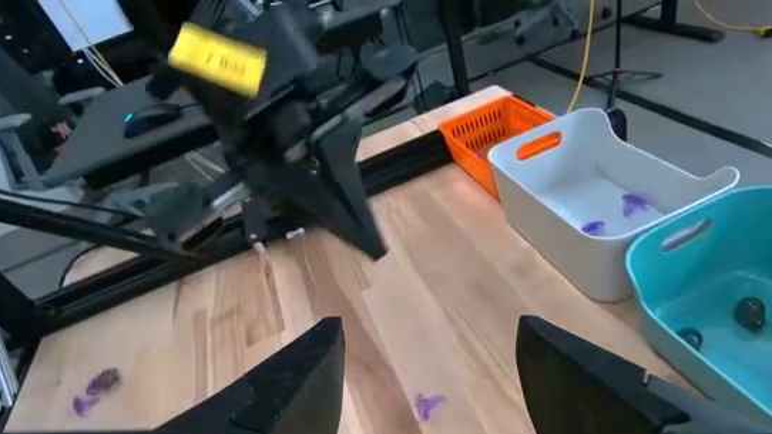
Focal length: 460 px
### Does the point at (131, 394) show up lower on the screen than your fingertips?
Yes.

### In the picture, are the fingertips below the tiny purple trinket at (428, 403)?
No.

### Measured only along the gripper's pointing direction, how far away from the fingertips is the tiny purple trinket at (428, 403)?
Around 21.1 centimetres to go.

